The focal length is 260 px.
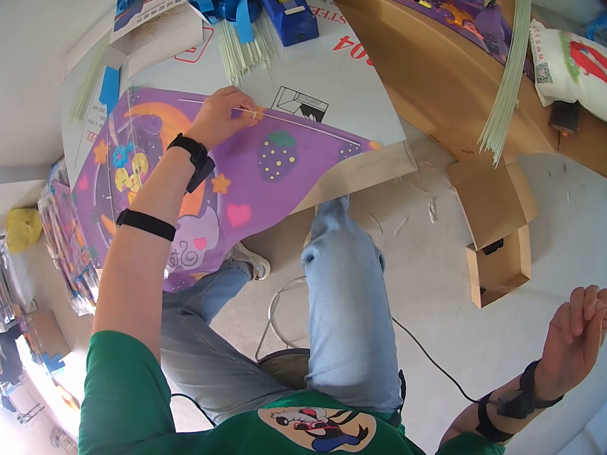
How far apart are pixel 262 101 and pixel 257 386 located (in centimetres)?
56.8

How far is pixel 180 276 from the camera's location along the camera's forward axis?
50.4 cm

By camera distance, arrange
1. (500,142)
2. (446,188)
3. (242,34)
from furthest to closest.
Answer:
(446,188) → (242,34) → (500,142)

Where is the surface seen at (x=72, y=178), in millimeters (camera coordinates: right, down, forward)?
(-618, -139, 462)

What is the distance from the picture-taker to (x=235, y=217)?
0.445 m

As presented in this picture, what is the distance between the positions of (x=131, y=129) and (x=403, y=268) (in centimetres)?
94.8

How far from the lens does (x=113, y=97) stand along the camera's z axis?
1.369 ft

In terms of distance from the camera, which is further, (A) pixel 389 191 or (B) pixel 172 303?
(A) pixel 389 191

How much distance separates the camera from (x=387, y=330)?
37.7 cm

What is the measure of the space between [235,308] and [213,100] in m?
0.809

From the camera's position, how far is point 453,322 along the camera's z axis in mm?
891

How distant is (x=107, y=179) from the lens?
1.488 ft

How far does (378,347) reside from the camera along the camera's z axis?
1.215ft

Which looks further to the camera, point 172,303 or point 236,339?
point 236,339

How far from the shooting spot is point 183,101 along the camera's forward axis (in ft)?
1.361

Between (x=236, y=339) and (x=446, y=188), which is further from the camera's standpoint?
(x=236, y=339)

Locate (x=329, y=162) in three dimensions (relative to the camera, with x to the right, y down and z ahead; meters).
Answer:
(0.045, -0.110, 0.420)

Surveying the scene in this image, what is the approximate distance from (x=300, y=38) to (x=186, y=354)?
2.192ft

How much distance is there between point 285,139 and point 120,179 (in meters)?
0.377

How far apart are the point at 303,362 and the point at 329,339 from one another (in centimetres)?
18.7

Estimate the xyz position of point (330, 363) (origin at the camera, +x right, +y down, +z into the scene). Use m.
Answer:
(0.050, 0.233, 0.393)

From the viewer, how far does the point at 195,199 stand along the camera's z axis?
44.5cm

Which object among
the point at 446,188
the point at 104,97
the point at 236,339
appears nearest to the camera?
the point at 104,97
